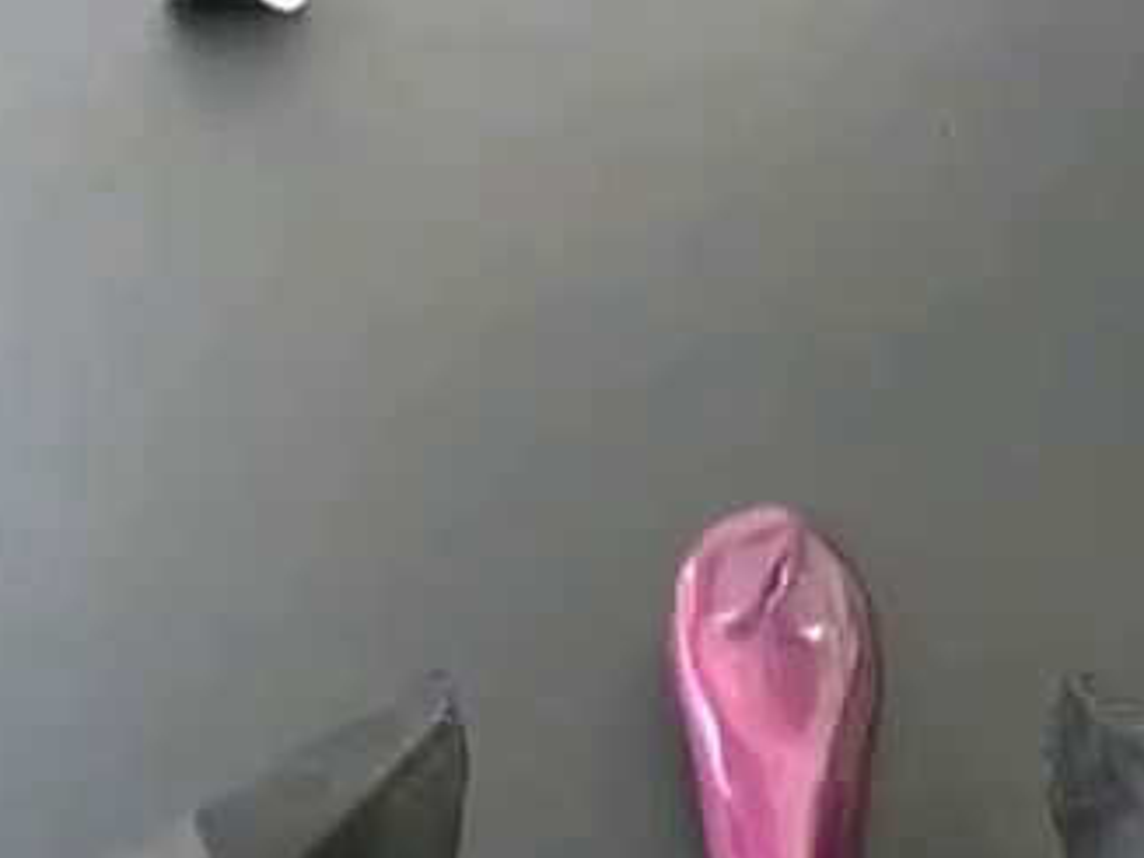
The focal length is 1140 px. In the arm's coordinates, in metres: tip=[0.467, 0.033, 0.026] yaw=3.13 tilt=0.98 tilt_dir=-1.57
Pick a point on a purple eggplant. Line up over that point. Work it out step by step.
Purple eggplant: pixel (774, 758)
Where the gripper would land: (759, 752)
Error right in the image ≈ 0.001 m
Error up in the image ≈ 0.000 m
Image right, in the arm's axes = (cos(yaw), sin(yaw)) = (cos(3.13), sin(3.13)) = (-1.000, 0.012)
Image up, in the arm's axes = (-sin(yaw), cos(yaw)) = (-0.012, -1.000)
Move = error right * image right + error up * image up = 0.001 * (-1.000, 0.012) + 0.000 * (-0.012, -1.000) = (-0.001, 0.000) m
Target = tip + move = (0.467, 0.033) + (-0.001, 0.000) = (0.466, 0.033) m
Distance to move = sqrt((-0.001)^2 + 0.000^2) = 0.001 m
Lined up before moving (within 0.02 m)? 0.001 < 0.02, so yes
